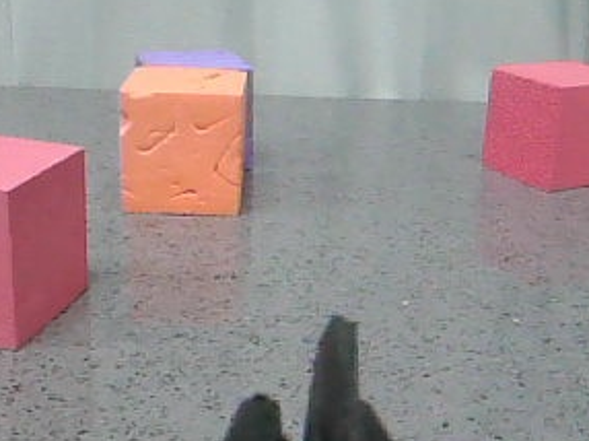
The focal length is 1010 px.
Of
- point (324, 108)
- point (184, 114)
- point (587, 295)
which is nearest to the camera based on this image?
point (587, 295)

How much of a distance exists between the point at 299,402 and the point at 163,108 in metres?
0.196

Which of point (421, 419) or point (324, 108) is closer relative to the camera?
point (421, 419)

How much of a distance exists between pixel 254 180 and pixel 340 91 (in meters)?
0.236

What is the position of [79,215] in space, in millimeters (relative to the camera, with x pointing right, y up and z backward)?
(-84, 2, -398)

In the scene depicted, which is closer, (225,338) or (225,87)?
(225,338)

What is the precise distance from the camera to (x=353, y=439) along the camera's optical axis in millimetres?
103

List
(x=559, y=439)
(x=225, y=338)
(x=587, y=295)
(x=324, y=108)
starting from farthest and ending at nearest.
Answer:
(x=324, y=108)
(x=587, y=295)
(x=225, y=338)
(x=559, y=439)

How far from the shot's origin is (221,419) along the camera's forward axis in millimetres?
330

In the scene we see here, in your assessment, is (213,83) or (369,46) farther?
(369,46)

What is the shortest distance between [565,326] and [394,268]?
3.26 inches

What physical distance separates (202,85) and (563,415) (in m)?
0.255

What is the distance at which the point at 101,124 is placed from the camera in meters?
0.676

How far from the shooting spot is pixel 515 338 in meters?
0.379

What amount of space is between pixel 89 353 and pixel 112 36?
45.3 centimetres

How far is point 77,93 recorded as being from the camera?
2.492 feet

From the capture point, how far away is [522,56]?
2.525 ft

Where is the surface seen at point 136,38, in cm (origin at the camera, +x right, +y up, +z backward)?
(-11.9, 13.7, -76.9)

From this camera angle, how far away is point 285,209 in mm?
519

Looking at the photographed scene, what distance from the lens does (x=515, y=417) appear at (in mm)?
325

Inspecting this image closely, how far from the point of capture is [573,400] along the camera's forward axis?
0.336 metres

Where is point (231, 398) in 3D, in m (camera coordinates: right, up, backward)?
(-0.021, -0.059, -0.333)

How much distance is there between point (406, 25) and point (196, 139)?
12.54 inches
